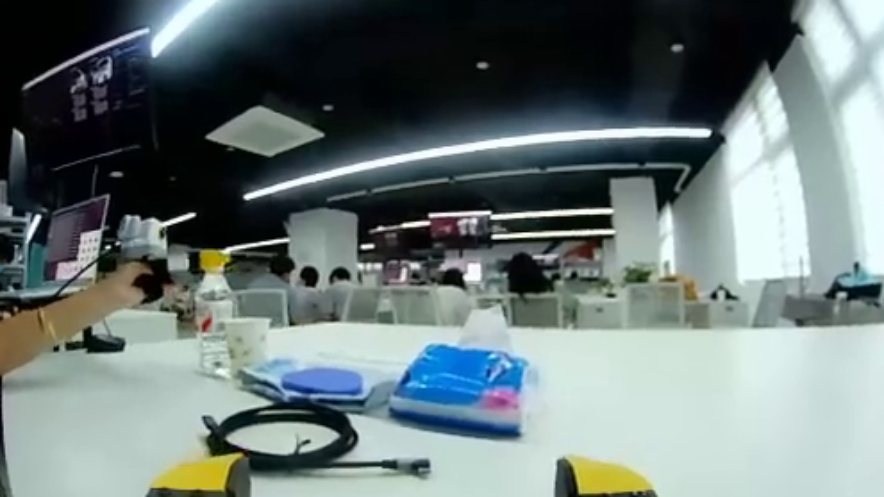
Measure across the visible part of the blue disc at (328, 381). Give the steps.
True size ≈ 10.1 cm
Opposite edges: (283, 381), (363, 381)
Size in the image = 363 - 283 = 80 px
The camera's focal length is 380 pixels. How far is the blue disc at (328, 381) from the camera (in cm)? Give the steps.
Depth = focal length · true size / size in the image = 380 · 10.1 / 80 = 48.0 cm
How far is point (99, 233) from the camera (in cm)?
77.7
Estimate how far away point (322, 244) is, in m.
5.031
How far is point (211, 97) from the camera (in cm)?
296.4
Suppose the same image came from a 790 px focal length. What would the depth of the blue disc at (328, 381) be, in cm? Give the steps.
Depth = focal length · true size / size in the image = 790 · 10.1 / 80 = 99.7 cm
